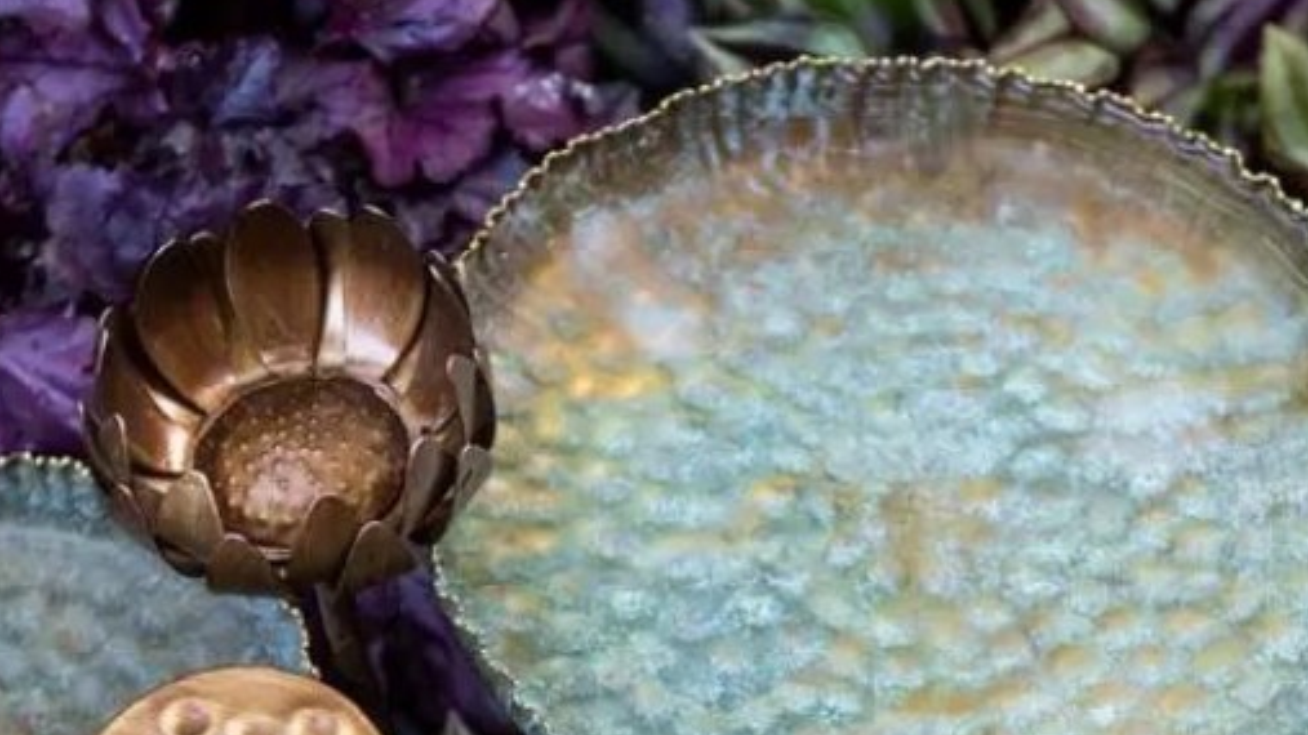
The breadth of the copper lotus flower ornament at 290,403 is about 10.2 centimeters.
The estimated depth of the copper lotus flower ornament at 290,403 from the camera is 114.3 centimeters.
